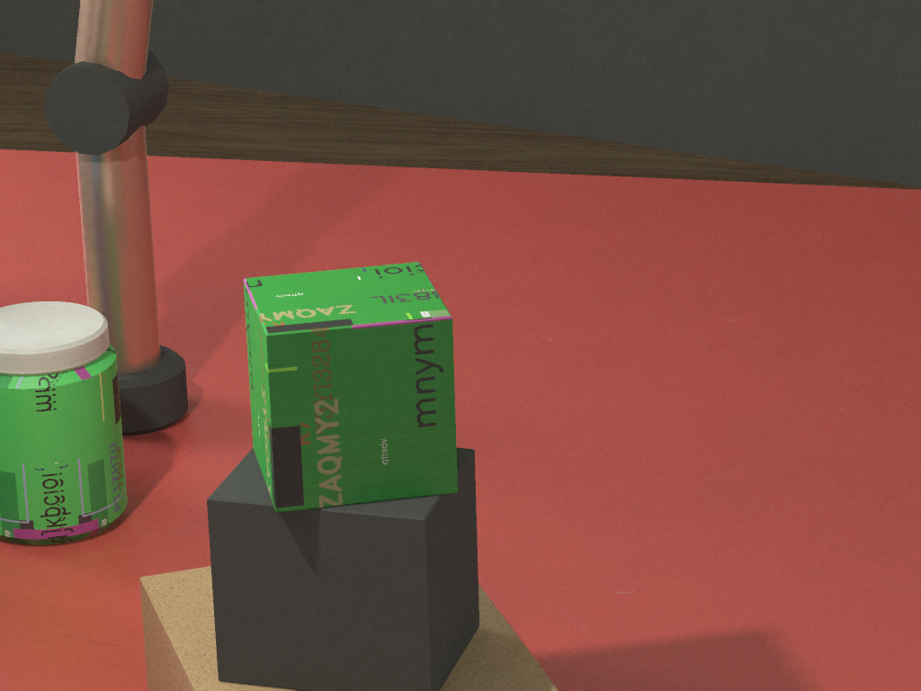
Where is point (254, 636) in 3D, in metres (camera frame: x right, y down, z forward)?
(-0.089, 0.125, 1.239)

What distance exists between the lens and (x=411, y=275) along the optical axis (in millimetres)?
1236

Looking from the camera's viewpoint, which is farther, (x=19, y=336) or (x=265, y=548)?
(x=19, y=336)

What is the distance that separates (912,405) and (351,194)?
1.789 feet

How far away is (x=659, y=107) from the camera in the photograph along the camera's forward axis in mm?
5138

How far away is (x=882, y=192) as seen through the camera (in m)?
2.047

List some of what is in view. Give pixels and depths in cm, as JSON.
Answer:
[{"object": "box", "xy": [351, 386], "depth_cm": 119.0}]

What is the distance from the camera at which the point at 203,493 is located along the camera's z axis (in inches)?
62.49

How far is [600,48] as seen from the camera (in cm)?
516.2

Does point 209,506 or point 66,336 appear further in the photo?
point 66,336

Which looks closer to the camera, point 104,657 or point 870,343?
point 104,657

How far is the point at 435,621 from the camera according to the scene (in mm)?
1223

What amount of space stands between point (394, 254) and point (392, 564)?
762 mm

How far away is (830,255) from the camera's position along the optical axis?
75.86 inches

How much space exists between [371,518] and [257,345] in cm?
8.8

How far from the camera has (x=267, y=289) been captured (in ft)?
4.020

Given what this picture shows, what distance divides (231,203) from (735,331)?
43.9 centimetres

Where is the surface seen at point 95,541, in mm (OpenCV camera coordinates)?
(-194, 104, 1533)
